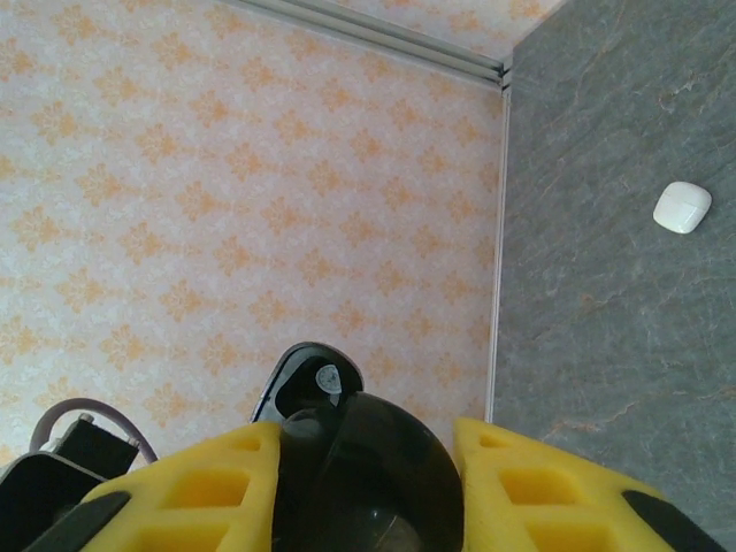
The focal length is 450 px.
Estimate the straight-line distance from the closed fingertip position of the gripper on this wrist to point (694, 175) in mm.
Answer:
482

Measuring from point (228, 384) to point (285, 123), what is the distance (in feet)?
1.327

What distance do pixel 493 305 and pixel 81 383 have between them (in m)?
0.602

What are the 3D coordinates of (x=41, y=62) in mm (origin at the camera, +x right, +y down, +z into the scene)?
(-440, -279, 592)

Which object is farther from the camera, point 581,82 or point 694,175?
point 581,82

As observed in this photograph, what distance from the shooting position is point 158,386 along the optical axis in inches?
23.97

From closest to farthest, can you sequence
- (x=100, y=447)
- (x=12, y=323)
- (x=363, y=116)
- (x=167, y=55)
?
(x=100, y=447), (x=12, y=323), (x=167, y=55), (x=363, y=116)

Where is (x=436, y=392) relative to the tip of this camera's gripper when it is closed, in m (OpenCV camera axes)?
(0.107, 0.167, 0.660)

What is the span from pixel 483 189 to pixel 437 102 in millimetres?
175

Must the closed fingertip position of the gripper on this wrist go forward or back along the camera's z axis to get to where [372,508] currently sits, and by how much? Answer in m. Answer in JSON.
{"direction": "back", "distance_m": 0.021}

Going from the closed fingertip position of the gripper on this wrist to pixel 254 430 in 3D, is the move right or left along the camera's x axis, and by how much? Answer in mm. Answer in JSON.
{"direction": "left", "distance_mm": 22}

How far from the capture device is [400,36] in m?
0.757

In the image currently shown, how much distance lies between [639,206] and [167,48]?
2.177ft

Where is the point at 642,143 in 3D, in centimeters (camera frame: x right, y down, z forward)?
(30.0, -14.4, 49.5)

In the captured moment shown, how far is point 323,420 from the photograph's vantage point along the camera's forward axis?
0.270 feet

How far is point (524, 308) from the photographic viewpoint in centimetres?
64.6

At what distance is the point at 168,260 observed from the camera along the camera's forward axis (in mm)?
627

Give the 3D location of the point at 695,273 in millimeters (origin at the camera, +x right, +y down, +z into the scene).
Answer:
(306, 1, 423)

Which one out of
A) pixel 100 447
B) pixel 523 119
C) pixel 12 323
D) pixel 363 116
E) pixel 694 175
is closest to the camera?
pixel 100 447

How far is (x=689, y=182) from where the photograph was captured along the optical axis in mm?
438

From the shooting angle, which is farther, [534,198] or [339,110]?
[339,110]

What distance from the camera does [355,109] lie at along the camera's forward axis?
74.6 cm

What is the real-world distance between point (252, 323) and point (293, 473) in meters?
0.606

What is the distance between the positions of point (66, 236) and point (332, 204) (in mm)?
370

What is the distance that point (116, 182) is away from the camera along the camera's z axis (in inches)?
24.07

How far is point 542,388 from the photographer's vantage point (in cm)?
59.4

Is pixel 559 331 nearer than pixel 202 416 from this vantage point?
Yes
